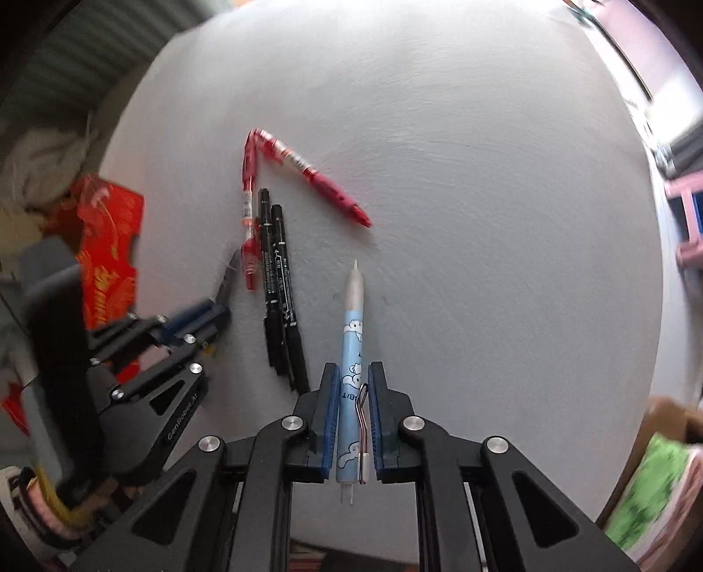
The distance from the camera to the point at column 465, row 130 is 152 millimetres.
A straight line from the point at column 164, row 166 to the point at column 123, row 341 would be 193 millimetres long.
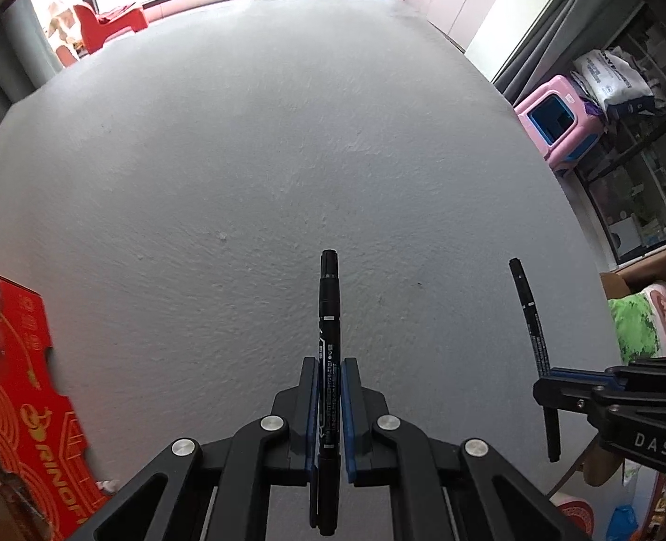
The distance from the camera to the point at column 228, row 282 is 179 millimetres.
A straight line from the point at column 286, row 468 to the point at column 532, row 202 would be 322 millimetres long.
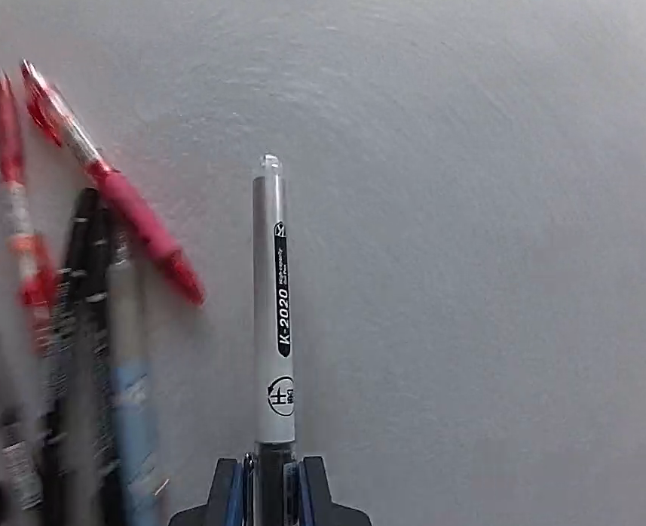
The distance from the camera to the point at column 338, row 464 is 137 millimetres.
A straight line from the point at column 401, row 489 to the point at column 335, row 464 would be 23 millimetres long.
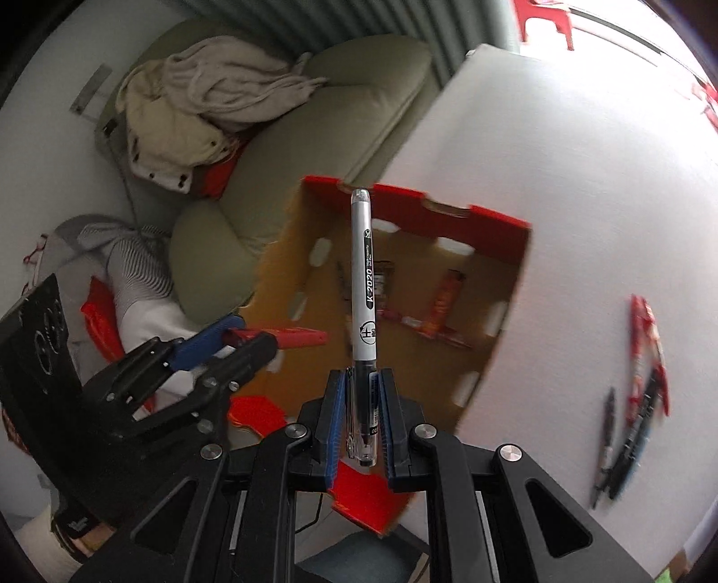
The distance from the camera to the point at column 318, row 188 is 290 millimetres.
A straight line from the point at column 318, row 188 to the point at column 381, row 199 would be 80 millimetres long.
